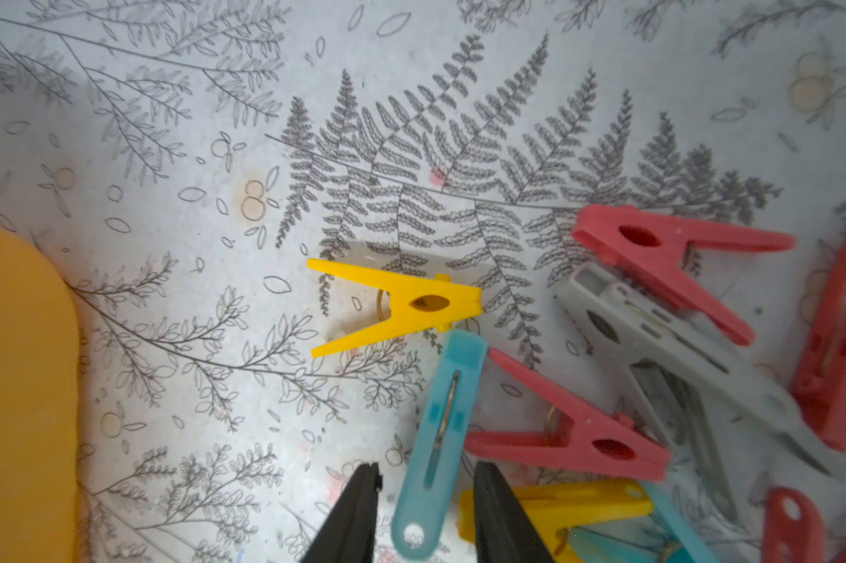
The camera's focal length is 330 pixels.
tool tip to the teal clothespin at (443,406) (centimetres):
2
